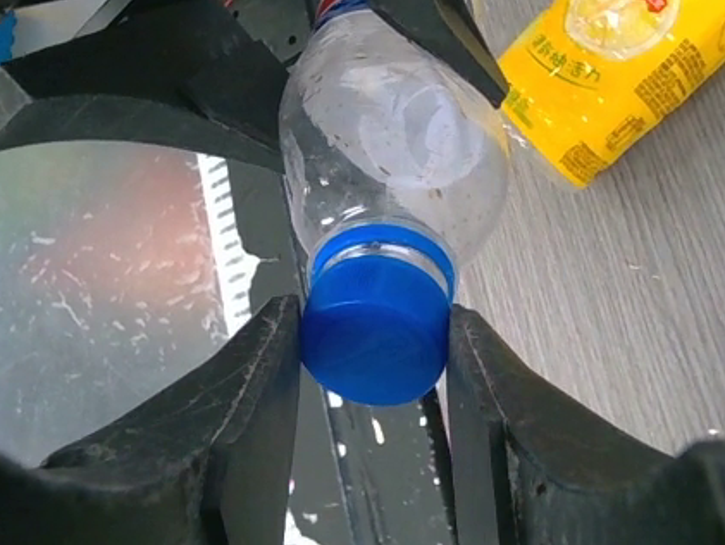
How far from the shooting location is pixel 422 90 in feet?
0.566

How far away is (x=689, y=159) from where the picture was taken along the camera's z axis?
32.6cm

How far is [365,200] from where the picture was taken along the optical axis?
0.164 metres

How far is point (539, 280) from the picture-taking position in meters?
0.365

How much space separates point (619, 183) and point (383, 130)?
0.211m

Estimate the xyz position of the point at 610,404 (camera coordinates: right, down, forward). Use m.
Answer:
(0.114, 0.060, 0.342)

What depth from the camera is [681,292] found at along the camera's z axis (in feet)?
1.069

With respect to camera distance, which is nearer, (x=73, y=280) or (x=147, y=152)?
(x=147, y=152)

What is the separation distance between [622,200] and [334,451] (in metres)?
0.209

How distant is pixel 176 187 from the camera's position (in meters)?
0.518

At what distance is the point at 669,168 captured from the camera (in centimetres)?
33.1

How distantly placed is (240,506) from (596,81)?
9.98 inches

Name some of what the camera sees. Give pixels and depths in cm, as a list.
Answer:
- small round blue plastic cap (377, 318): 13.7 cm

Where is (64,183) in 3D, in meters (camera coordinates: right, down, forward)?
(-0.236, -0.071, 0.593)

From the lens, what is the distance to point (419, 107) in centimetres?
17.1

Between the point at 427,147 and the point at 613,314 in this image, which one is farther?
the point at 613,314
